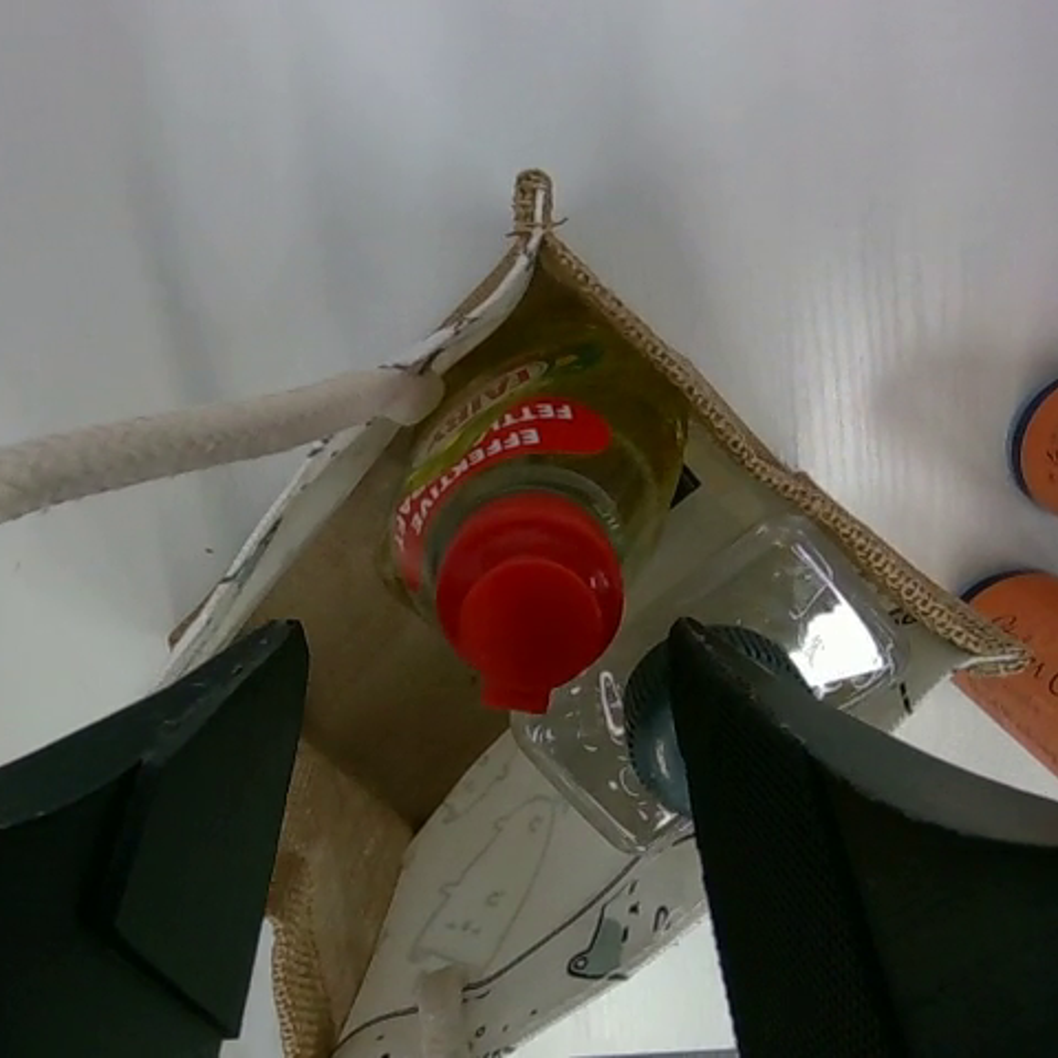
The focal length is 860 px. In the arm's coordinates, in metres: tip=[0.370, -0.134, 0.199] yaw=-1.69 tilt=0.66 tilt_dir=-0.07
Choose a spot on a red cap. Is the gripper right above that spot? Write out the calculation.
Red cap: pixel (530, 596)
Spot straight below the gripper: (479, 641)
Offset right in the image ≈ 0.009 m
Offset up in the image ≈ 0.015 m
Image right, in the arm's axes = (cos(yaw), sin(yaw)) = (cos(-1.69), sin(-1.69)) = (-0.119, -0.993)
Image up, in the arm's axes = (-sin(yaw), cos(yaw)) = (0.993, -0.119)
Move = offset right * image right + offset up * image up = 0.009 * (-0.119, -0.993) + 0.015 * (0.993, -0.119) = (0.014, -0.011) m
Goal = tip + move = (0.370, -0.134) + (0.014, -0.011) = (0.384, -0.145) m
Distance to move = sqrt(0.014^2 + (-0.011)^2) = 0.018 m
Lined up (within 0.02 m)? 0.018 < 0.02, so yes
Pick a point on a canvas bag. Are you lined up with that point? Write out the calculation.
Canvas bag: pixel (450, 909)
Spot straight below the gripper: (479, 641)
Offset right in the image ≈ -0.016 m
Offset up in the image ≈ -0.121 m
Image right, in the arm's axes = (cos(yaw), sin(yaw)) = (cos(-1.69), sin(-1.69)) = (-0.119, -0.993)
Image up, in the arm's axes = (-sin(yaw), cos(yaw)) = (0.993, -0.119)
Move = offset right * image right + offset up * image up = -0.016 * (-0.119, -0.993) + (-0.121) * (0.993, -0.119) = (-0.118, 0.030) m
Goal = tip + move = (0.370, -0.134) + (-0.118, 0.030) = (0.252, -0.104) m
Distance to move = sqrt((-0.118)^2 + 0.030^2) = 0.122 m
Lined up (within 0.02 m)? 0.122 >= 0.02, so no
